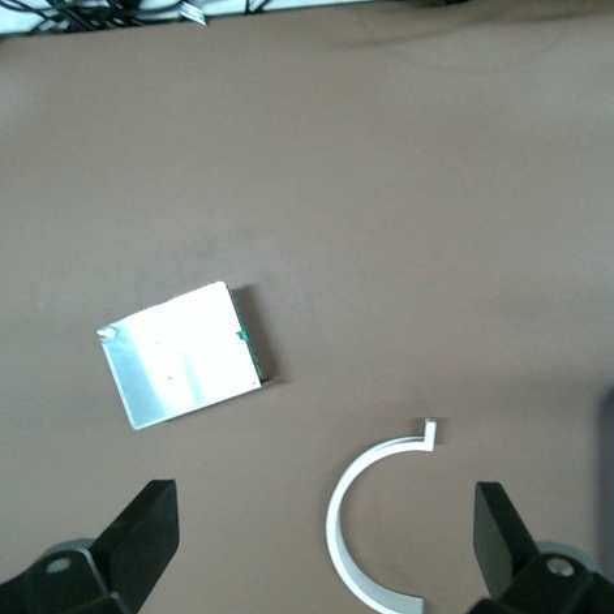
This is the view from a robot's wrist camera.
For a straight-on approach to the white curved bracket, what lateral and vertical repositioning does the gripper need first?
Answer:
49 millimeters right, 225 millimeters down
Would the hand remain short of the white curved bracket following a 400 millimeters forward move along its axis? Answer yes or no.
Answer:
no
